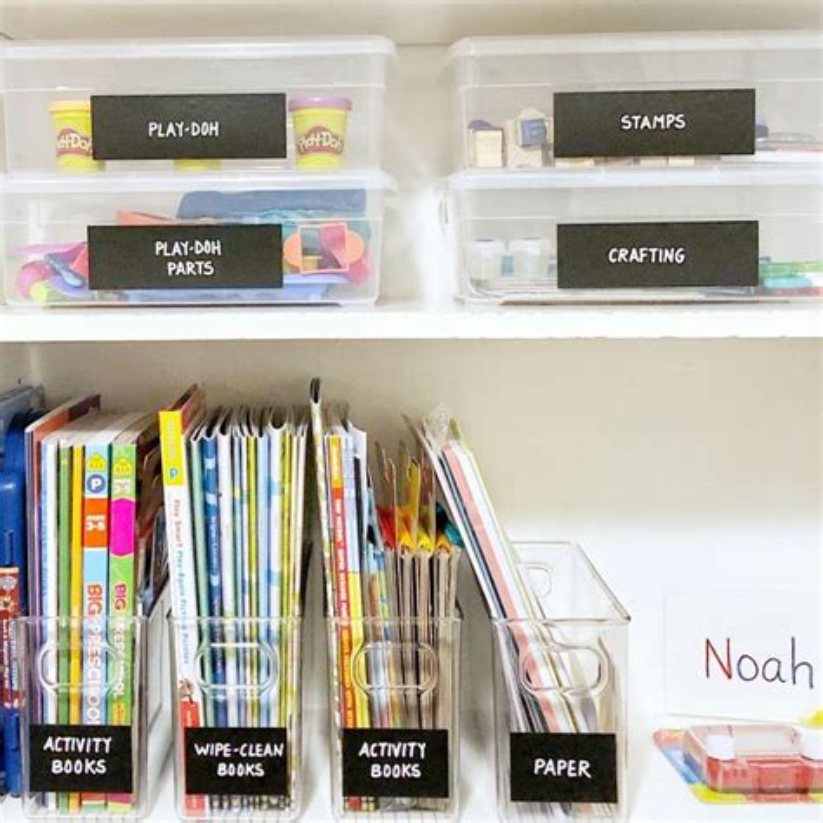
Query: how far the colorful plastic cookie cutter seen at x=323, y=249 from the surface at x=52, y=306
[meters] Round it.
Result: Approximately 0.2m.
Query: Estimate how far from the lens the colorful plastic cookie cutter seen at x=323, y=249 is. [meters] Round it.
Result: 1.4m.
Query: From the camera, how far is the book spine seen at x=181, y=573? [meters] Round it.
Result: I'd say 1.4m.
Query: Guess how far the surface at x=398, y=0 is from the lens. [meters] Round it.
Result: Somewhere near 1.4m.
Query: Where along the depth axis is the surface at x=63, y=158, counting from the camera? [meters] Round it.
Result: Around 1.4m.
Query: Estimate the camera's range to the surface at x=438, y=563. [meters] Round it.
Result: It's 1.4m away.
